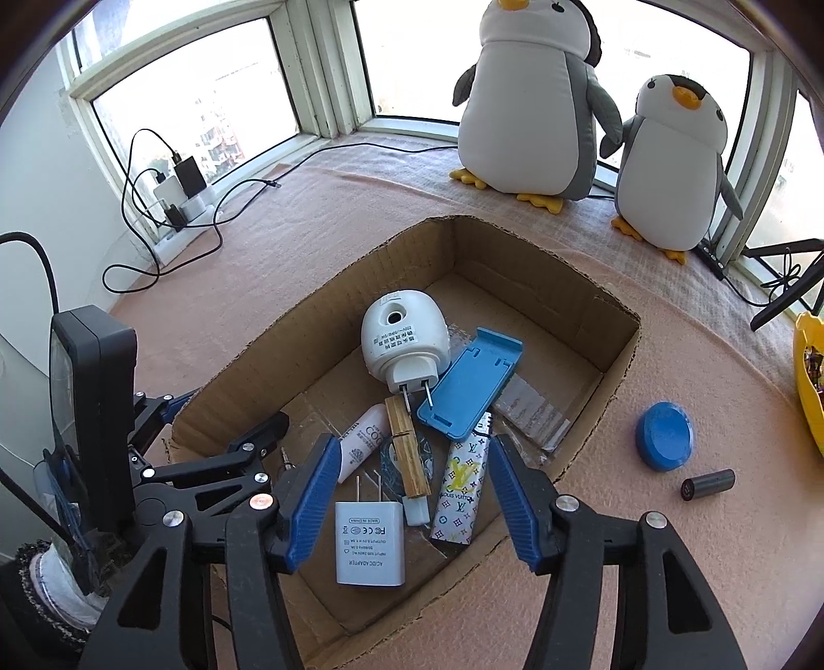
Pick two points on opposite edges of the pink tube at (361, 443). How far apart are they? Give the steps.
Physical span ≈ 1.9 cm
Edge pixels: (348, 430), (371, 453)
Span in pixels = √((371 − 348)² + (453 − 430)²) = 33 px
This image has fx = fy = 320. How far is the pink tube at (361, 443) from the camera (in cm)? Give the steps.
Distance = focal length × physical span ÷ span in pixels = 320 × 1.9 ÷ 33 = 18.4 cm
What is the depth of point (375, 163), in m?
0.43
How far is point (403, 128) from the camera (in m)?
0.47
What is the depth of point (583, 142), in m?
0.25
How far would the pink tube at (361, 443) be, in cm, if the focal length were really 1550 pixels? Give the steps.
Distance = focal length × physical span ÷ span in pixels = 1550 × 1.9 ÷ 33 = 89.2 cm
